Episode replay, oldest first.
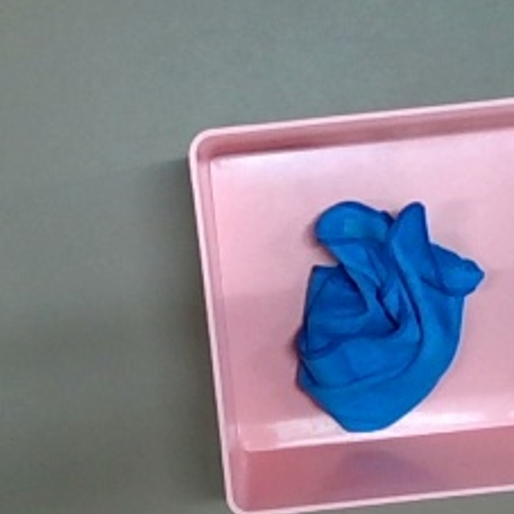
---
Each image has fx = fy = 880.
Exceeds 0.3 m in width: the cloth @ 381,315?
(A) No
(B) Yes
(A) No

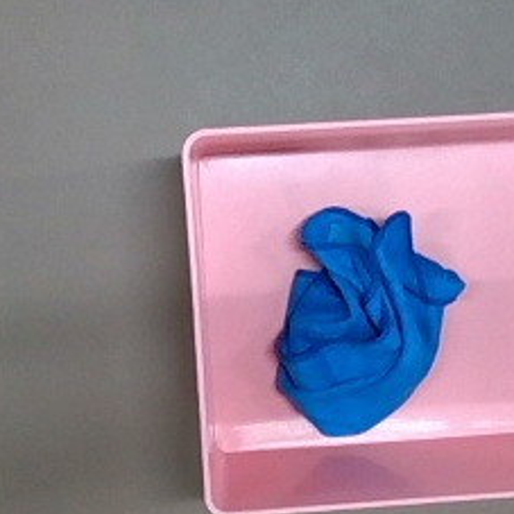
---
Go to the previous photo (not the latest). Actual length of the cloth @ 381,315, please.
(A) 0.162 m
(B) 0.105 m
(A) 0.162 m

